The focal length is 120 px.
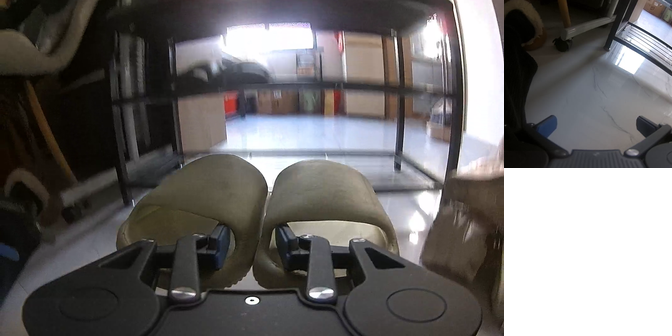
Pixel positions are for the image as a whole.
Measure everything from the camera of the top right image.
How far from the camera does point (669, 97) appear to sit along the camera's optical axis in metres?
0.33

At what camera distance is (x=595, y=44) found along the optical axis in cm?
40.2

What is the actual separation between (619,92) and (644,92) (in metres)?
0.08

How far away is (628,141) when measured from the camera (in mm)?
212

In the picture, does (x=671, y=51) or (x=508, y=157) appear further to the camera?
(x=671, y=51)

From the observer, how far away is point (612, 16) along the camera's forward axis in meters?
0.47

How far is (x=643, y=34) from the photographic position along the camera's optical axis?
63.5cm

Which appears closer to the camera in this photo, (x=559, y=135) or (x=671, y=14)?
(x=559, y=135)

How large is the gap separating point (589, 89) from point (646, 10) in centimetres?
291.3

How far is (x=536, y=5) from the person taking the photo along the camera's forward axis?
563mm

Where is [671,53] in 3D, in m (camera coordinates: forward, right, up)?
(0.618, 0.510, 0.199)

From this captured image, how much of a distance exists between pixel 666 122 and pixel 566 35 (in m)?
0.34

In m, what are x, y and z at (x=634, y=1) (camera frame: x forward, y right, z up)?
(0.487, 0.226, 0.420)

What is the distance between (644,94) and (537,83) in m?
0.27

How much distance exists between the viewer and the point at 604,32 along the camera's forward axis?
48.8 cm

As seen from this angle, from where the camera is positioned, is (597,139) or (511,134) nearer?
(511,134)

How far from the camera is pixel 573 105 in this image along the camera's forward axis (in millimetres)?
237
